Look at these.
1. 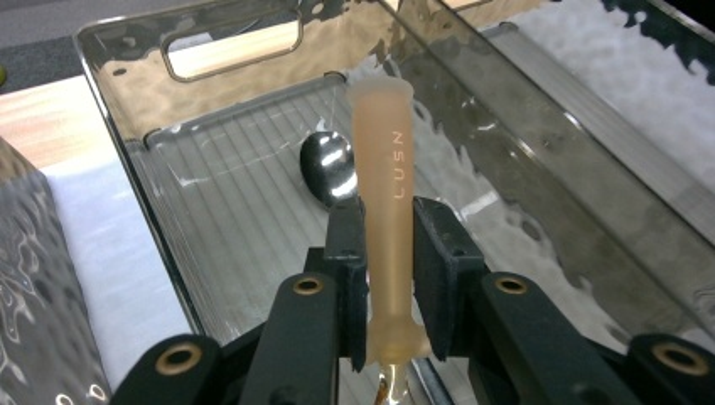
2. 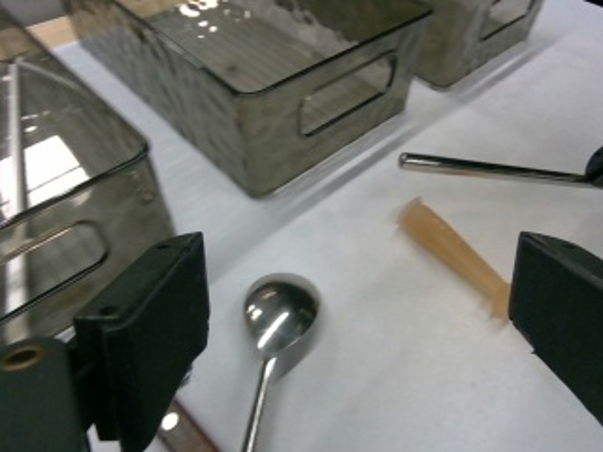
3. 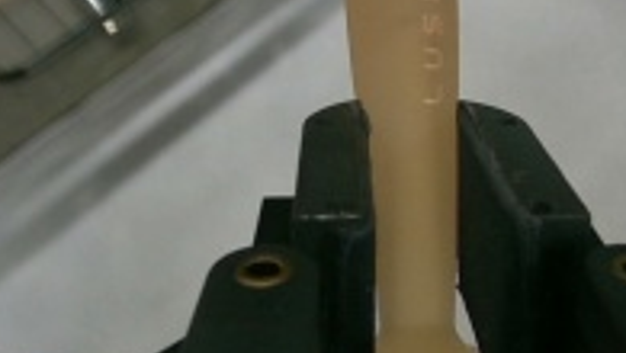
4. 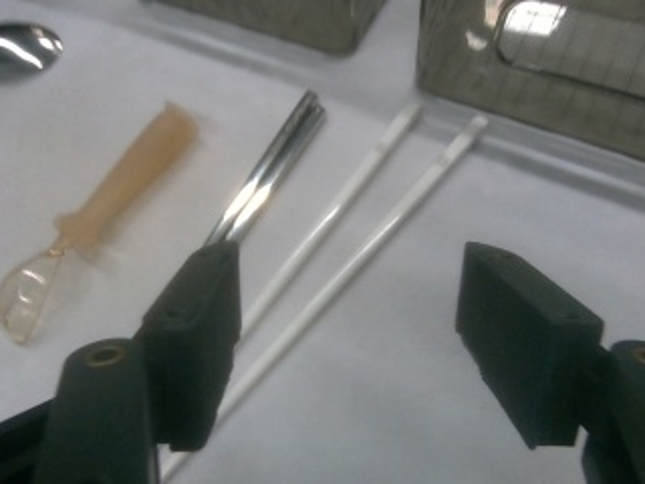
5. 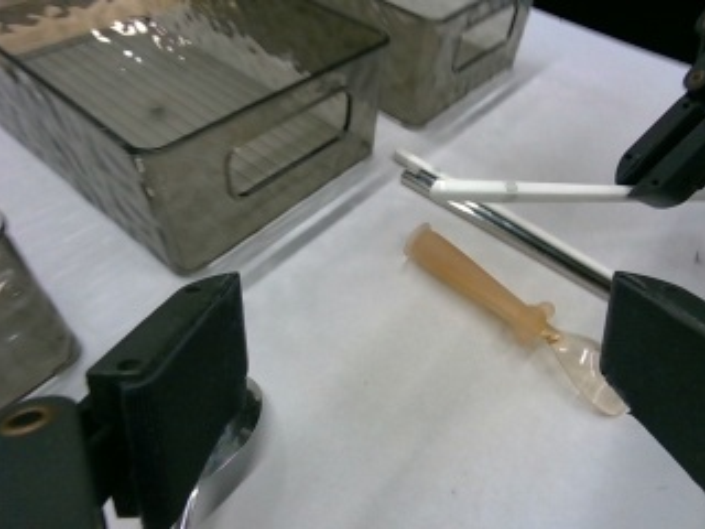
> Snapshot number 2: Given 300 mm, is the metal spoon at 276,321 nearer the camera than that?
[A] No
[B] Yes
[B]
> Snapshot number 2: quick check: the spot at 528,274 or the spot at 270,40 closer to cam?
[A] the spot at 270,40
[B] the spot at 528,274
[B]
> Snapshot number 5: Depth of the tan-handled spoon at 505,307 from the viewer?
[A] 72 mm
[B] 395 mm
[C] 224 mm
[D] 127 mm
[C]
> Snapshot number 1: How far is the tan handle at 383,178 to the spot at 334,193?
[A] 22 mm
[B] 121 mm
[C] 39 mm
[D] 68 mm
[B]
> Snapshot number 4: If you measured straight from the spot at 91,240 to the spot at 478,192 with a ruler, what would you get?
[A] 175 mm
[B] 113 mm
[A]
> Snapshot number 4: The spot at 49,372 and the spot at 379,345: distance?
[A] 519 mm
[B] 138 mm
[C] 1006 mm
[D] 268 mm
[B]
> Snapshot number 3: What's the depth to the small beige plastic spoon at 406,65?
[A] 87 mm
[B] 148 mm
[A]
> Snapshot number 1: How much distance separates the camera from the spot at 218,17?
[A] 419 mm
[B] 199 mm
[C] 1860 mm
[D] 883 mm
[B]
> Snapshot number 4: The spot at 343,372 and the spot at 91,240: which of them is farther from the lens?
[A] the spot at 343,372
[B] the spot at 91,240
[B]
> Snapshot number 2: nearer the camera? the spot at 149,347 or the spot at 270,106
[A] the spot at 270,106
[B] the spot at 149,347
[B]
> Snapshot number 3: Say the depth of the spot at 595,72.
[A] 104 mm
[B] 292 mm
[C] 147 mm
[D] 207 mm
[D]
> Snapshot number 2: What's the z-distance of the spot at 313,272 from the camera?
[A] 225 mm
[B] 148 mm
[A]
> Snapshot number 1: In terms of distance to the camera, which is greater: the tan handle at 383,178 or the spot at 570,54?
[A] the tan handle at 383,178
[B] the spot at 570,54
[B]
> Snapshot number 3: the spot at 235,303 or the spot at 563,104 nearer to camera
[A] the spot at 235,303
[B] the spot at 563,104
[A]
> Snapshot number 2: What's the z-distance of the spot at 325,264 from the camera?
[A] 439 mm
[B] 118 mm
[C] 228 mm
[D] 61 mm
[C]
